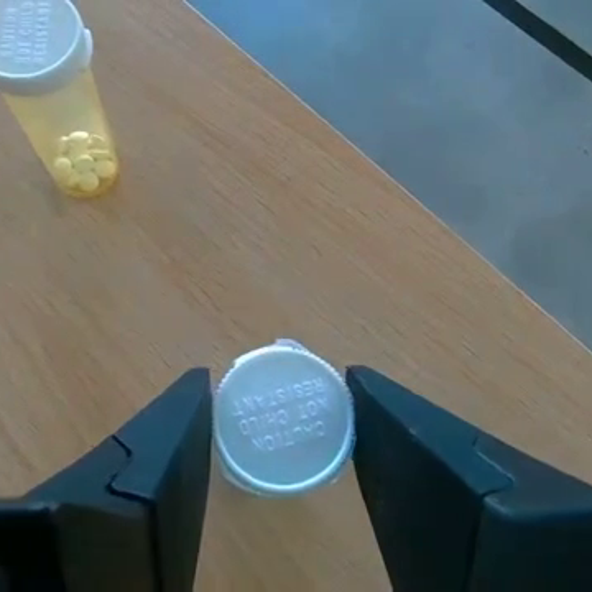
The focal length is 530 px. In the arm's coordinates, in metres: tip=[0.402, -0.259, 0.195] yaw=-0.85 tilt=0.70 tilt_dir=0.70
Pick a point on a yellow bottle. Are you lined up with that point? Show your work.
Yellow bottle: pixel (64, 115)
Where the gripper would land if it went straight down: (286, 387)
Offset right in the picture ≈ -0.057 m
Offset up in the picture ≈ 0.075 m
Picture right, in the arm's axes = (cos(yaw), sin(yaw)) = (cos(-0.85), sin(-0.85)) = (0.660, -0.751)
Picture up, in the arm's axes = (-sin(yaw), cos(yaw)) = (0.751, 0.660)
Move = offset right · picture right + offset up · picture up = -0.057 · (0.660, -0.751) + 0.075 · (0.751, 0.660) = (0.019, 0.092) m
Target = tip + move = (0.402, -0.259) + (0.019, 0.092) = (0.421, -0.167) m
Length of the move = √(0.019² + 0.092²) = 0.094 m
Lined up (within 0.02 m)? 0.094 ≥ 0.02, so no
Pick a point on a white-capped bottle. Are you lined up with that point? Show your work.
White-capped bottle: pixel (283, 421)
Where the gripper would land if it went straight down: (286, 387)
Offset right in the picture ≈ -0.002 m
Offset up in the picture ≈ -0.009 m
Picture right, in the arm's axes = (cos(yaw), sin(yaw)) = (cos(-0.85), sin(-0.85)) = (0.660, -0.751)
Picture up, in the arm's axes = (-sin(yaw), cos(yaw)) = (0.751, 0.660)
Move = offset right · picture right + offset up · picture up = -0.002 · (0.660, -0.751) + (-0.009) · (0.751, 0.660) = (-0.008, -0.004) m
Target = tip + move = (0.402, -0.259) + (-0.008, -0.004) = (0.394, -0.263) m
Length of the move = √((-0.008)² + (-0.004)²) = 0.009 m
Lined up (within 0.02 m)? 0.009 < 0.02, so yes
